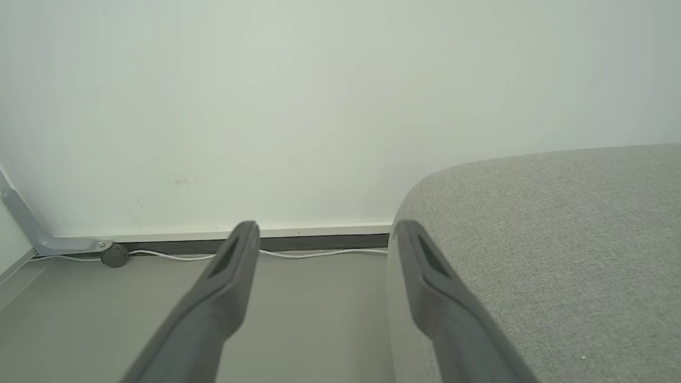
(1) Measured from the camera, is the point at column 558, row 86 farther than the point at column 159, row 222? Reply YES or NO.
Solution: NO
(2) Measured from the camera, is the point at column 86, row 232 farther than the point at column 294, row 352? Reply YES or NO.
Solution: YES
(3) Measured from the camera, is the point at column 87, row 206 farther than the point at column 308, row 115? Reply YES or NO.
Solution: YES
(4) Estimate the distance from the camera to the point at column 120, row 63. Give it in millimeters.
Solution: 619
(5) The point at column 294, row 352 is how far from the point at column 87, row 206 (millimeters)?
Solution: 612
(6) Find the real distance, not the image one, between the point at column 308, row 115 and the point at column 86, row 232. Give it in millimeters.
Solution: 650
